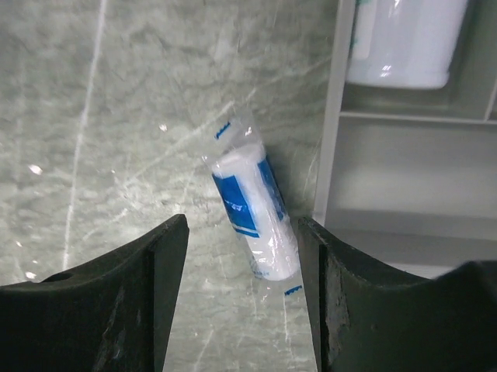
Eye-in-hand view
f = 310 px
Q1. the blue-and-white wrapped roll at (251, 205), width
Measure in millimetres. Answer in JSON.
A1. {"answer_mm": 31}

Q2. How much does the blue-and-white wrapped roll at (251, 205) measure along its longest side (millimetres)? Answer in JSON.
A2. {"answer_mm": 83}

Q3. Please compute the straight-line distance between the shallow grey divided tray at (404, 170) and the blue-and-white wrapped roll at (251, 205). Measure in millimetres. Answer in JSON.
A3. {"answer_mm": 96}

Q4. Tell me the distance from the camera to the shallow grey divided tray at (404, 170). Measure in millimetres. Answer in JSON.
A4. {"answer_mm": 184}

